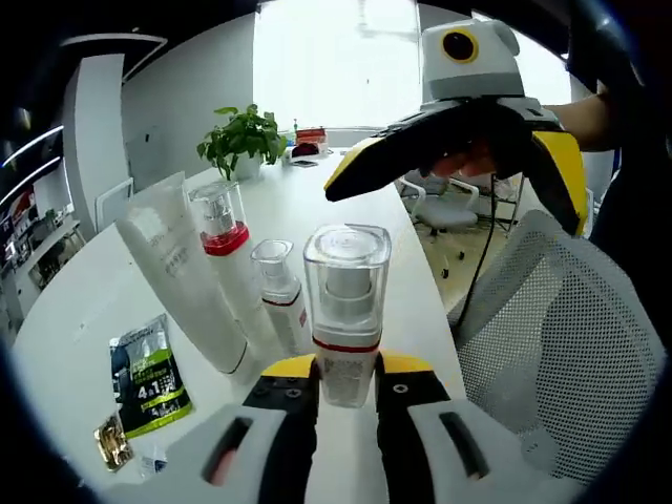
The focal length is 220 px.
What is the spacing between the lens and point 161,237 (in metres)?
0.093

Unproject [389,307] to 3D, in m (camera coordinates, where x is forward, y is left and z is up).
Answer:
(0.266, -0.060, -0.069)

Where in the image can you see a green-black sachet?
(147,378)

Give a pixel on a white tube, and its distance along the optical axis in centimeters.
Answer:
(173, 263), 10.2 centimeters

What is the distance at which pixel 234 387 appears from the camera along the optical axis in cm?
17.0

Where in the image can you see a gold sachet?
(109,441)

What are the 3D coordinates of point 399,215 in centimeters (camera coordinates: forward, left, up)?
(49.4, -13.5, 8.2)

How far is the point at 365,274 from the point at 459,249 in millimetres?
2032

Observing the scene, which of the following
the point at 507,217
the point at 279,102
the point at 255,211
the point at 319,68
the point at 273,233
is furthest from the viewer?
the point at 507,217

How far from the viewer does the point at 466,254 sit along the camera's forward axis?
173.6 cm

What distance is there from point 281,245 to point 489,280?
221 millimetres

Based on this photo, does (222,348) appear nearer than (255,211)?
Yes

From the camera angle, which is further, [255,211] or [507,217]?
[507,217]

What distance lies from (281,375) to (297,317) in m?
0.091

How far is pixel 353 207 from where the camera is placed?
54.2 centimetres

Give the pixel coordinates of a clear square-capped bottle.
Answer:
[348,303]

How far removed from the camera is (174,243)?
104 millimetres

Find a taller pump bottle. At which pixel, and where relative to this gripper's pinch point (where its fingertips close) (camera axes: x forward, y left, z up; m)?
(223, 236), offset (0.029, 0.088, 0.062)

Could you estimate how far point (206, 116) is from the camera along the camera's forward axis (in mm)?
1927

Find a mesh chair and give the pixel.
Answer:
(546, 336)

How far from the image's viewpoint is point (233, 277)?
0.164 meters

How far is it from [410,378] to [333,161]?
1.184 m

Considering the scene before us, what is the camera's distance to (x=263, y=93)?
6.181 ft
